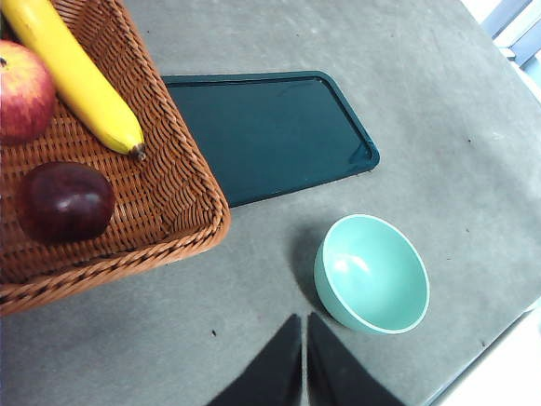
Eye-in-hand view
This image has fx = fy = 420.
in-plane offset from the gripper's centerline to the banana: 19 cm to the left and 6 cm up
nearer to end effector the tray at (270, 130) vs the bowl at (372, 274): the bowl
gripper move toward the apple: 20 cm to the left, 5 cm up and 21 cm forward
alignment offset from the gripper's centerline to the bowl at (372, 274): 7 cm to the right and 14 cm down
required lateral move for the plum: left
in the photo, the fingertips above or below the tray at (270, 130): below
